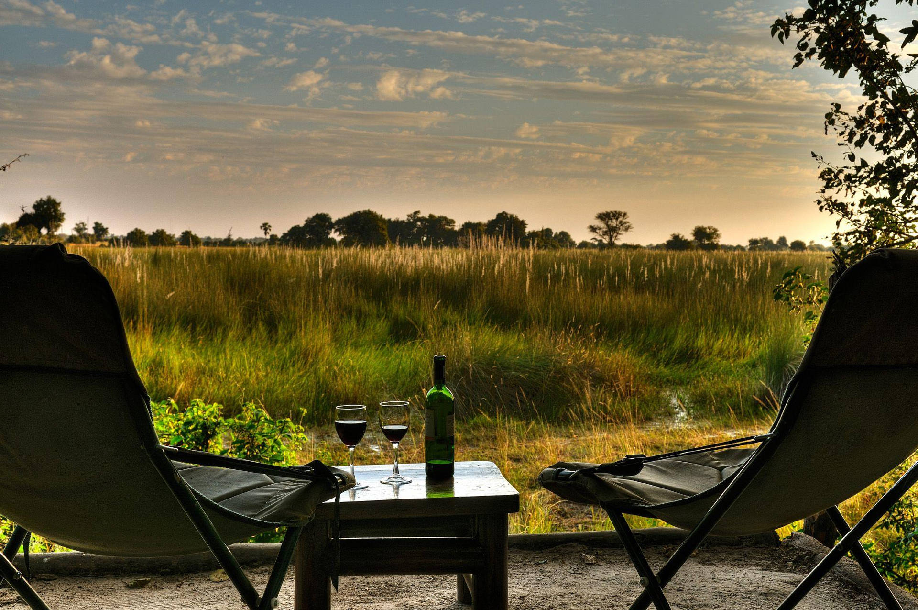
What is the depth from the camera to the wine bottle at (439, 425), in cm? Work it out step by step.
Edges: (439, 355), (439, 480)
Actual size across the view ≈ 28.9 cm
Apparent size = 480 - 355 = 125 px
Focal length ≈ 720 px
Depth = focal length × actual size / apparent size = 720 × 28.9 / 125 = 166.5 cm
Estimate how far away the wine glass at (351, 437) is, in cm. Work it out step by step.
Edges: (352, 404), (353, 489)
Actual size across the view ≈ 19.7 cm
Apparent size = √((353 - 352)² + (489 - 404)²) = 85 px
Depth = focal length × actual size / apparent size = 720 × 19.7 / 85 = 166.9 cm
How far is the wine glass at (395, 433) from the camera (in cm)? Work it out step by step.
Edges: (394, 401), (395, 485)
Actual size across the view ≈ 19.7 cm
Apparent size = √((395 - 394)² + (485 - 401)²) = 84 px
Depth = focal length × actual size / apparent size = 720 × 19.7 / 84 = 168.9 cm
